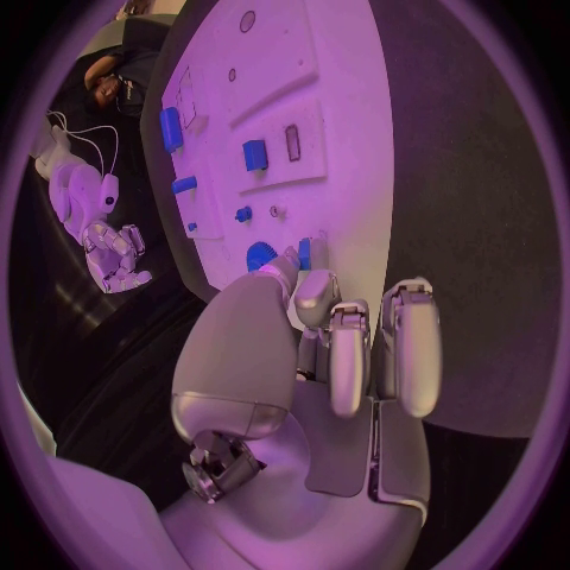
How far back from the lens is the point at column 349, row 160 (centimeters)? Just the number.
10.6

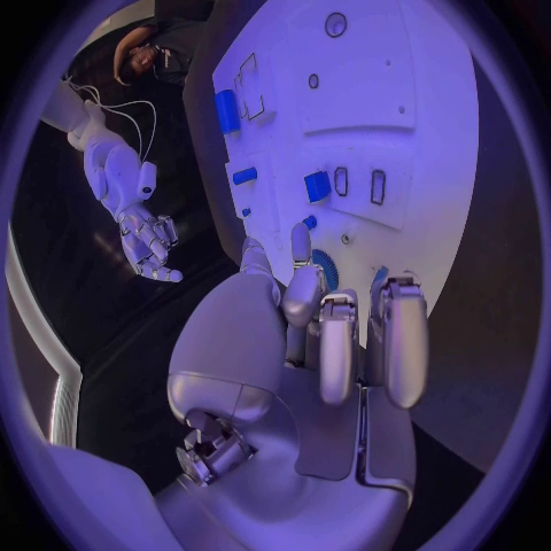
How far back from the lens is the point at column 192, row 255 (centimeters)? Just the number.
125.1

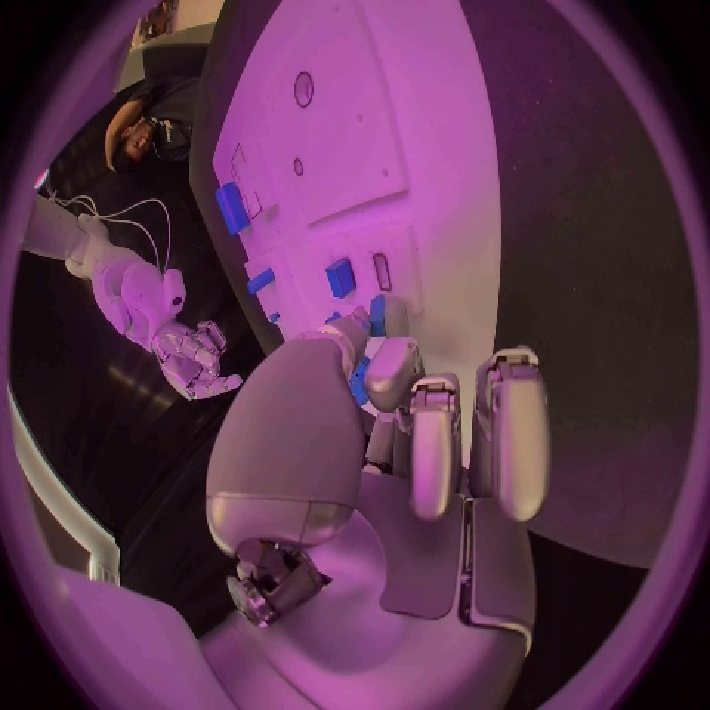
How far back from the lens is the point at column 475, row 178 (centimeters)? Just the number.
7.8

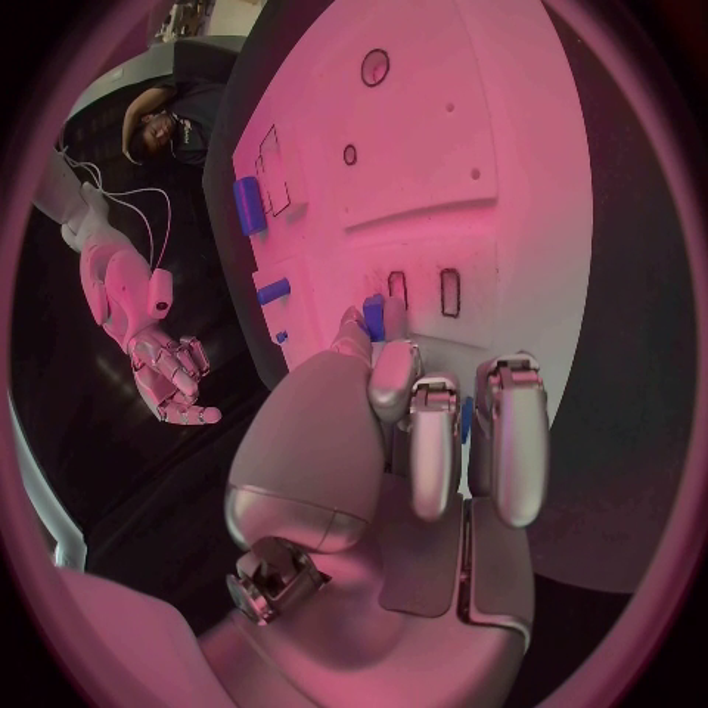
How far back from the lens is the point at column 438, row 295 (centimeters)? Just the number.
11.7

